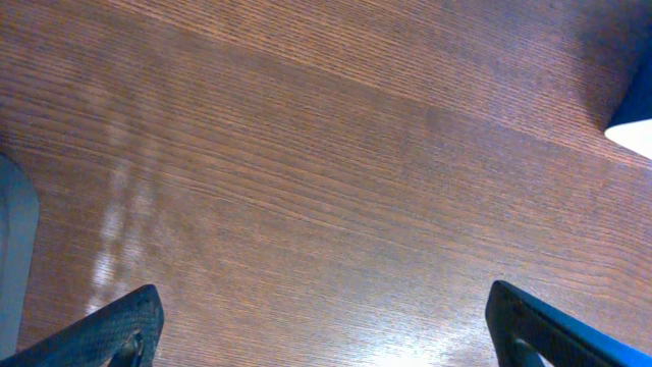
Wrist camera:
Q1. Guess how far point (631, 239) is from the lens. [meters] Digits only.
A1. 0.265

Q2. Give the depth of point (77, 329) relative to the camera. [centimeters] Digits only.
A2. 6.7

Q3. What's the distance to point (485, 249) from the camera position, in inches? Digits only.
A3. 10.1

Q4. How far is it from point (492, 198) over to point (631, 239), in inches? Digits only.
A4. 4.9

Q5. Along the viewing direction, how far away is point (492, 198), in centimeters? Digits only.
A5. 25.1

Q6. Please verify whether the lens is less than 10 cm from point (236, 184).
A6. No.

